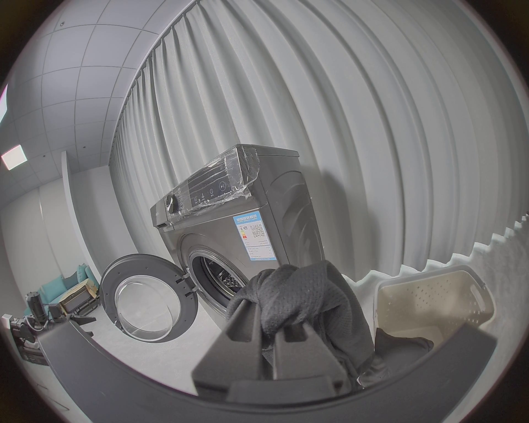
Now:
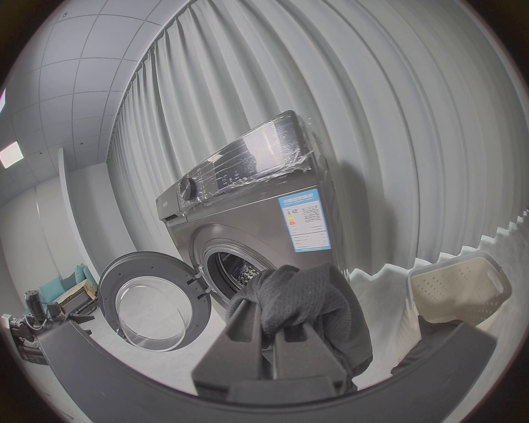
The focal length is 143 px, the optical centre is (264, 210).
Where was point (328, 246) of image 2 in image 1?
[274, 257]
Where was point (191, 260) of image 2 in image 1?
[180, 262]
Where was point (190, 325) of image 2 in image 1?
[179, 320]
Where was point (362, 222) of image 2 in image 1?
[344, 229]
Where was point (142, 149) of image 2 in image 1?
[142, 155]
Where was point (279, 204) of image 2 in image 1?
[234, 221]
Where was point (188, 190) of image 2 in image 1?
[172, 205]
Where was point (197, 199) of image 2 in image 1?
[179, 213]
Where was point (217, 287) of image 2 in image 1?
[202, 286]
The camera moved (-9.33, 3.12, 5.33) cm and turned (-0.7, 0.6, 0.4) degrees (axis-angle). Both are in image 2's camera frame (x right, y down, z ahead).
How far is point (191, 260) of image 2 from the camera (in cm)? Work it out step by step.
In image 1: (180, 262)
Lens distortion: too large to triangulate
Depth by eye ≈ 50.5 cm
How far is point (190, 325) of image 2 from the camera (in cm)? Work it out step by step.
In image 1: (179, 320)
Lens distortion: too large to triangulate
Depth by eye ≈ 44.7 cm
